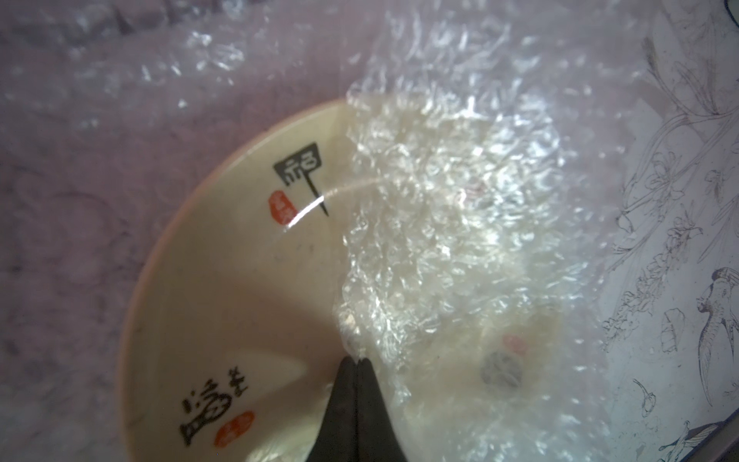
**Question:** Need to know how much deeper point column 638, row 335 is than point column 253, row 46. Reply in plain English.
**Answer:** By about 109 millimeters.

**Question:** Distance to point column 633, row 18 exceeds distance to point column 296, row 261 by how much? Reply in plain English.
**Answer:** By about 47 millimeters.

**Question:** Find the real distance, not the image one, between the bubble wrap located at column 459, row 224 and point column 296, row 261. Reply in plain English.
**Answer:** Straight line: 55 millimeters.

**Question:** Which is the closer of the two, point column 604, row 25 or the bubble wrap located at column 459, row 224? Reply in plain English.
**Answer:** It looks like the bubble wrap located at column 459, row 224 is nearer.

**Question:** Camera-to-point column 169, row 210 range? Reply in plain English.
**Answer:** Roughly 72 millimeters from the viewpoint.

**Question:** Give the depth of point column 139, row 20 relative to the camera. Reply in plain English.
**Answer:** It's roughly 65 millimeters from the lens.

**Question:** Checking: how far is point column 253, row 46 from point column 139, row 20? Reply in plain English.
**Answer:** Around 26 millimeters.

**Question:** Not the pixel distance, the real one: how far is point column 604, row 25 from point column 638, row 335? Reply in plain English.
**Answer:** It's about 190 millimeters.

